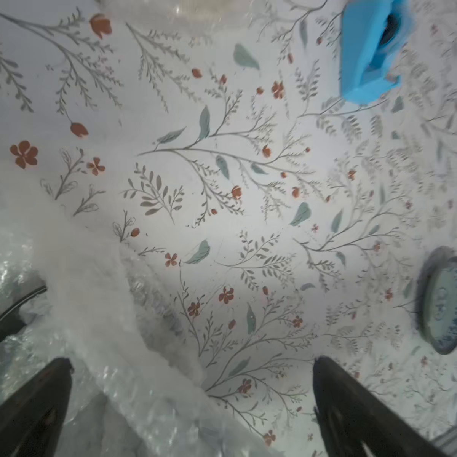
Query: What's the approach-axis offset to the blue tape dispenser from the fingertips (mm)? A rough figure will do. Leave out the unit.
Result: 261
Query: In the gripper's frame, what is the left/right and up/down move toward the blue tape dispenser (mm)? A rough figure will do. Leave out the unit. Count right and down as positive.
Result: (180, -145)
